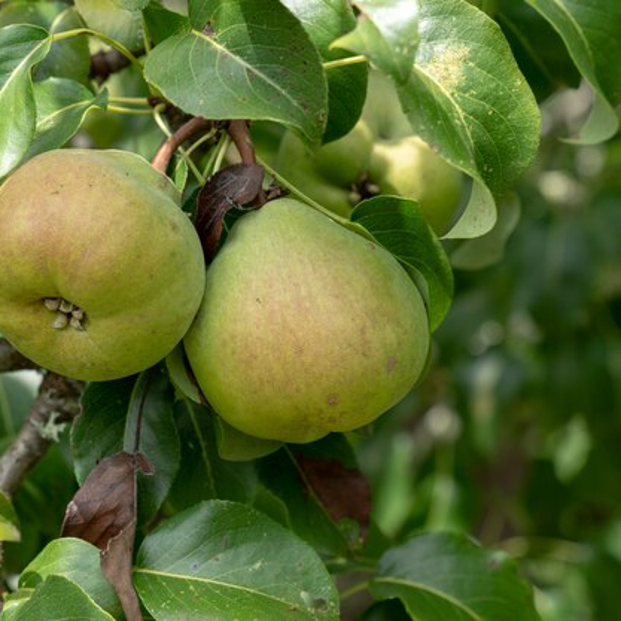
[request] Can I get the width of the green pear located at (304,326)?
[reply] 6.6 centimetres.
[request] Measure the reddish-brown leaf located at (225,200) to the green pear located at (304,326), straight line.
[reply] 5.4 centimetres.
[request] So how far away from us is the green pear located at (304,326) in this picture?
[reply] 52.6 centimetres.
